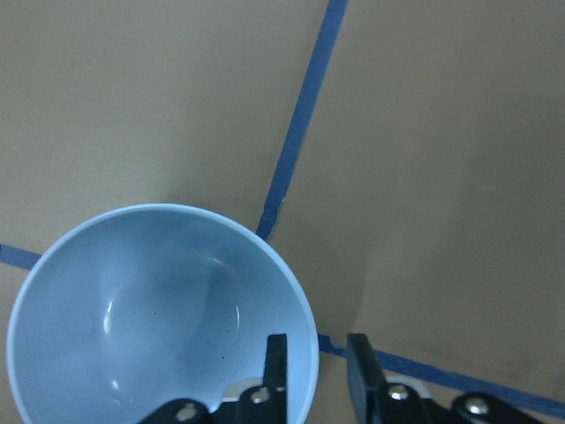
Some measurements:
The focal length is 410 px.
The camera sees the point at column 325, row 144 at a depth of 24.4 cm.
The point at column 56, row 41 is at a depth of 23.7 cm.
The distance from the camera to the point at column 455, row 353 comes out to 25.2 cm.
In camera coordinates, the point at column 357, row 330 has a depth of 25.0 cm.
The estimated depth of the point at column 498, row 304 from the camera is 25.0 cm.
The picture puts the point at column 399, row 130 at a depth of 24.4 cm.
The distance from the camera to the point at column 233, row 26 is 23.9 cm.
